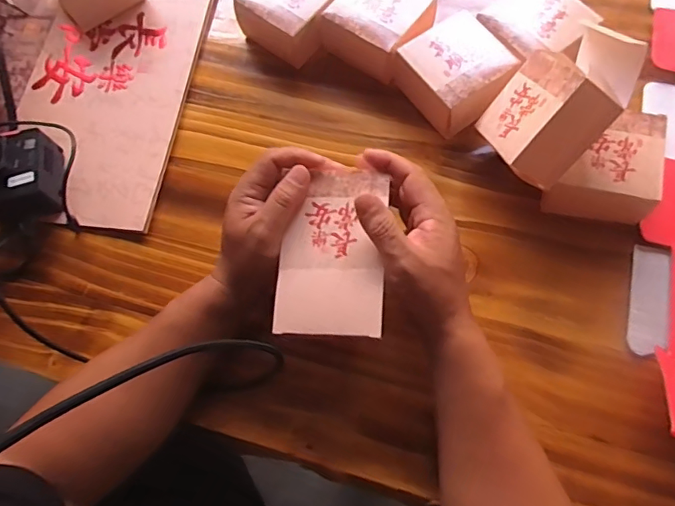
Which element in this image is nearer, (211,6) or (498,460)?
(498,460)

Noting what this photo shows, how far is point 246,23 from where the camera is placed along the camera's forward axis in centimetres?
54.8

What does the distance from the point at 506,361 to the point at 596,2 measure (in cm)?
42.4

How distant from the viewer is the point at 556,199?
0.469m

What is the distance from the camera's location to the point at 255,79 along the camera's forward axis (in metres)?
0.558

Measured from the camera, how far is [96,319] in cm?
49.2

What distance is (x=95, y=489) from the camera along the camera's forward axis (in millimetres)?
407

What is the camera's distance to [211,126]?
0.541m

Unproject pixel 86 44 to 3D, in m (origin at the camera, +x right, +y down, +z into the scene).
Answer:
(-0.307, -0.254, 0.603)

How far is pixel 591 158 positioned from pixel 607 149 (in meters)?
0.016

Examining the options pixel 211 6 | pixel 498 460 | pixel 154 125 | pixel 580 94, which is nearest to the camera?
pixel 498 460

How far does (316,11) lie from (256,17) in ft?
0.210

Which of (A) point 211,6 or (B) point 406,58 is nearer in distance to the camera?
(B) point 406,58

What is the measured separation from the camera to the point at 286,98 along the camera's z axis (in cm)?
54.9

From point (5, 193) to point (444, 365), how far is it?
44.8cm

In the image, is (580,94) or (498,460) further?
(580,94)

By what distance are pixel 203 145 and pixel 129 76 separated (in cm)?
14.0

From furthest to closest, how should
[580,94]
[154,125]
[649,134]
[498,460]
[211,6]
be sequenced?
1. [211,6]
2. [154,125]
3. [649,134]
4. [580,94]
5. [498,460]

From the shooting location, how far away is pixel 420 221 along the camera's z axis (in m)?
0.375

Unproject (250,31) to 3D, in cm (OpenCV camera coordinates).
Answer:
(-9.6, -24.6, 55.0)

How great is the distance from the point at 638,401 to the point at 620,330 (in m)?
0.060

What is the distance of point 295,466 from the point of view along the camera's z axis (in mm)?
1077

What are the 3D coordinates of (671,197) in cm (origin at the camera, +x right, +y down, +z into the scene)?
(31.1, -5.1, 46.1)
